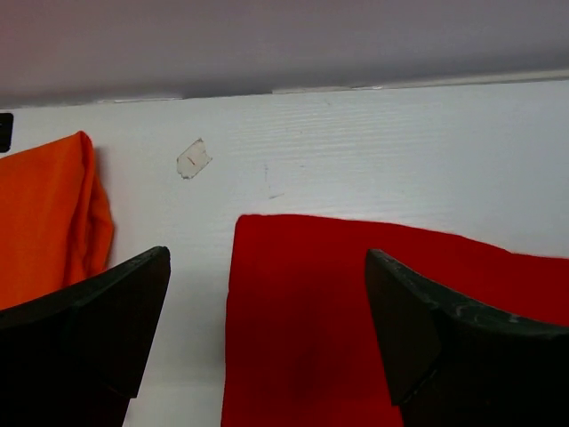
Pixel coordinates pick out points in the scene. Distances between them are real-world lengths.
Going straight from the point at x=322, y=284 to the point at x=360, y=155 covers 9.7 centimeters.
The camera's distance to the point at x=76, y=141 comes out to 23.9 centimeters.
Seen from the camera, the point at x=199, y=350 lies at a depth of 24.2 centimeters.
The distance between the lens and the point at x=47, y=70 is 26.1 centimeters.
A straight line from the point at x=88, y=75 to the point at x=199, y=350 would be 22.4 centimeters long.
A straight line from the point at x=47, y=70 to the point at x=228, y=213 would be 17.6 centimeters long.
